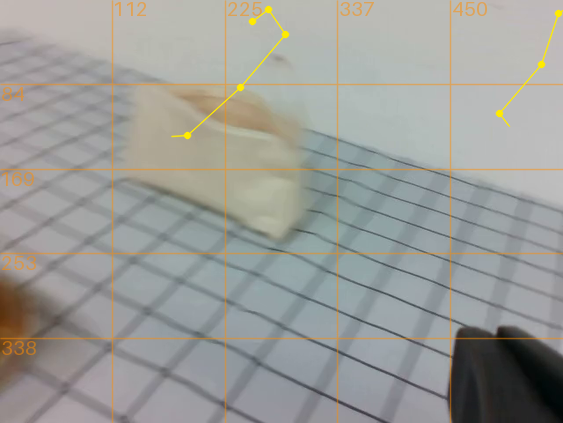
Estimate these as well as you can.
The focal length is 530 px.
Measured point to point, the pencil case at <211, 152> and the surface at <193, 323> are 0.16 metres apart.
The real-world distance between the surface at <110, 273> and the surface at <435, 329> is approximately 0.27 metres.
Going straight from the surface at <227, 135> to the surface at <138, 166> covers 0.12 metres.
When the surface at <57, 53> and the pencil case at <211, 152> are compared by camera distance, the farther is the surface at <57, 53>.
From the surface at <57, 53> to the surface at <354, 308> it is 0.61 metres.
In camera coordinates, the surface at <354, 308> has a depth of 0.44 metres.
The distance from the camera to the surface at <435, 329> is 0.44 metres.
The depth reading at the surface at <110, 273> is 0.44 metres.
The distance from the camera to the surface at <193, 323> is 0.41 metres.
